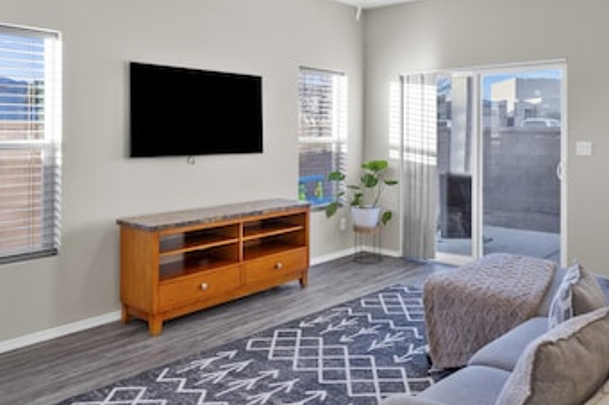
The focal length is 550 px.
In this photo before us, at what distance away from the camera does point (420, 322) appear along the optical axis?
3.92 m

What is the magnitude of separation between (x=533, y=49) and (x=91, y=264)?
3967 millimetres

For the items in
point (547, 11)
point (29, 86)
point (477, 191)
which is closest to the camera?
point (29, 86)

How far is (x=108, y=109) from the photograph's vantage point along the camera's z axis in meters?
4.04

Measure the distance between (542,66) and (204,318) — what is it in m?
3.52

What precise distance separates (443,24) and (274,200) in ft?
7.97

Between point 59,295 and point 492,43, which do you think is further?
point 492,43

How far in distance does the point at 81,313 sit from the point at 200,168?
4.40 feet

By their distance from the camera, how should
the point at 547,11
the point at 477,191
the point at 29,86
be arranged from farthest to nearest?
the point at 477,191 > the point at 547,11 > the point at 29,86

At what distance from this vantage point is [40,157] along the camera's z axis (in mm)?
3856

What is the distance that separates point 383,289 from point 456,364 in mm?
1760

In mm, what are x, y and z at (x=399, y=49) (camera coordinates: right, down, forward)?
(1016, -1640, 5642)

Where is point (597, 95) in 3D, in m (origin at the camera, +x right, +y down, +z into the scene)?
(2.46, -0.89, 4.28)

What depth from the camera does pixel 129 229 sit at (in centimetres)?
405

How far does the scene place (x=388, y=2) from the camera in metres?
5.57

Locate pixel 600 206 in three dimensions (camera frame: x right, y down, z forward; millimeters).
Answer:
(2488, 33, 4377)

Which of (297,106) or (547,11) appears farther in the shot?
(297,106)

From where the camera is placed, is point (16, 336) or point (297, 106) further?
point (297, 106)

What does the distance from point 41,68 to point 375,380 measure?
289 centimetres

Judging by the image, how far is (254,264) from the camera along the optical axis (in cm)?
447

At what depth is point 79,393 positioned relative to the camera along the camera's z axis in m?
3.12

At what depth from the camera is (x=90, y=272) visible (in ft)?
13.4

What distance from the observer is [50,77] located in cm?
381
